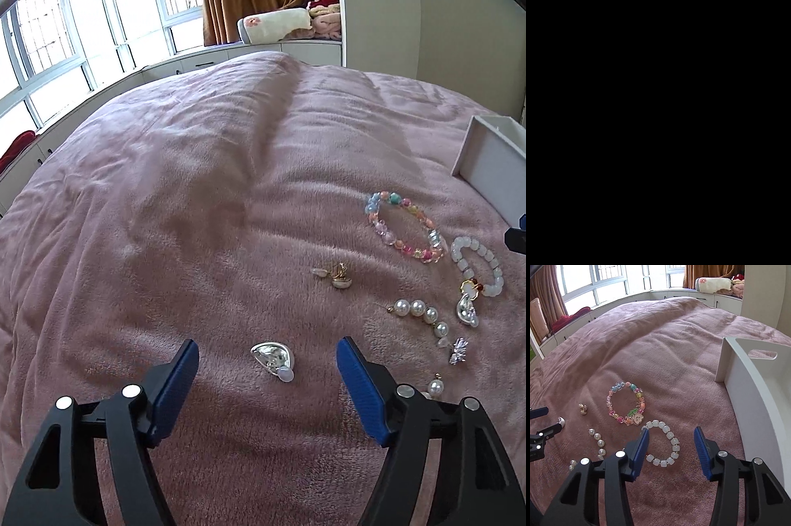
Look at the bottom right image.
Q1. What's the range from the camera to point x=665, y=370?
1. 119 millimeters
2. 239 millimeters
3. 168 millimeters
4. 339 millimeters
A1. 2

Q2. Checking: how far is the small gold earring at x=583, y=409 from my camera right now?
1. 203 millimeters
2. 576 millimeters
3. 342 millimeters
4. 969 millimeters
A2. 1

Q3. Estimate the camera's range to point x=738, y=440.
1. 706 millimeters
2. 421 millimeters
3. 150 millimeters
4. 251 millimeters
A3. 3

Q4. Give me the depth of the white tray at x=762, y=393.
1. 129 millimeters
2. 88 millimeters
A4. 2

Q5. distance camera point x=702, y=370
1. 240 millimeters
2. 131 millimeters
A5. 1

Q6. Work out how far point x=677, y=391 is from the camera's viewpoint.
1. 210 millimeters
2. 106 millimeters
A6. 1

